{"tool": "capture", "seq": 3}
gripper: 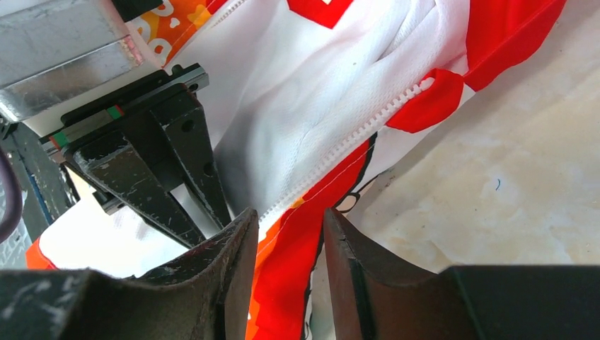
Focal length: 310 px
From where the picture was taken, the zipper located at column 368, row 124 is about 136 millimetres away.
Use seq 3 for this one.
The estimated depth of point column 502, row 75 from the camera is 177 millimetres.
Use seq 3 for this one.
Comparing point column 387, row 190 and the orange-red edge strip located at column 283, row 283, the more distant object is point column 387, row 190.
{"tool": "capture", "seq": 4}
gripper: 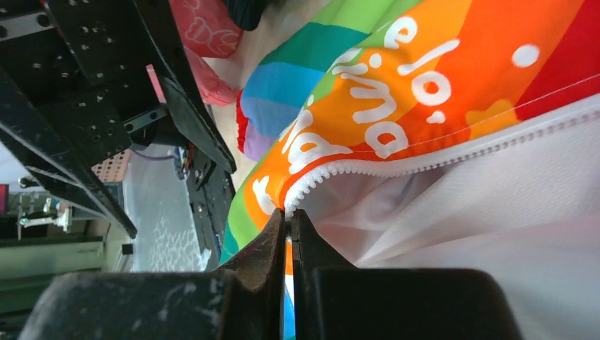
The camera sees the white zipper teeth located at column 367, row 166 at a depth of 137 millimetres.
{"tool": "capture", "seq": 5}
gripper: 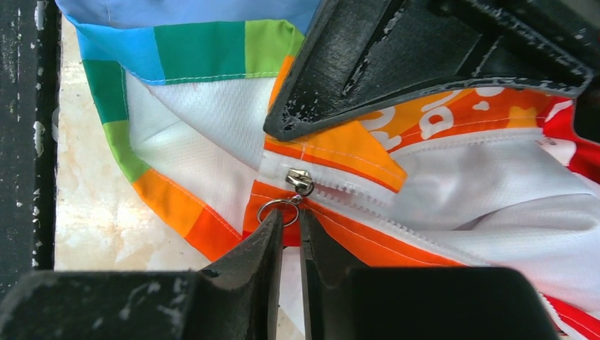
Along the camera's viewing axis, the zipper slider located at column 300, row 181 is 142 millimetres out.
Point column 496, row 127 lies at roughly 185 millimetres from the camera.
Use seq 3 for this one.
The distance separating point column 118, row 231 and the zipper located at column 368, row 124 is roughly 216 millimetres.
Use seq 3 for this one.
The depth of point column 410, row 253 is 202 millimetres.
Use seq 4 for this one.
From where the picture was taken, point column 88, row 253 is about 5079 millimetres away.
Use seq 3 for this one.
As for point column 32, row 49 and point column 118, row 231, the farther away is point column 118, row 231.
